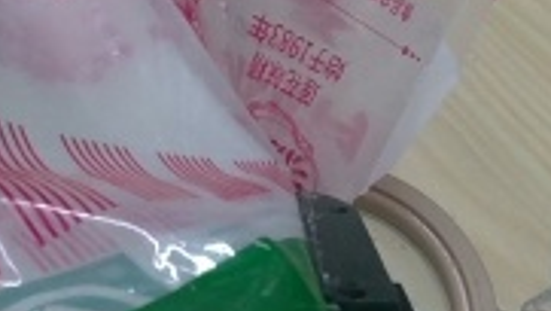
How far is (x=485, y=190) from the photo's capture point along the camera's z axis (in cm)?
27.8

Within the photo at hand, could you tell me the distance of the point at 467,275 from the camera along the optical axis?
153 millimetres

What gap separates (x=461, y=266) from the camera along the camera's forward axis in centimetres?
15.4

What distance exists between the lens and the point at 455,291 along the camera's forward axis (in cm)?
15.3

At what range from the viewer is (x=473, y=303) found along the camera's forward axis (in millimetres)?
149

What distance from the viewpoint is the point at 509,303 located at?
24.9 cm

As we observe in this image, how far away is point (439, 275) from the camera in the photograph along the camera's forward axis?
0.516ft

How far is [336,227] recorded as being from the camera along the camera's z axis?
0.343ft

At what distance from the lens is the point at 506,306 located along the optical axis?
24.8 centimetres
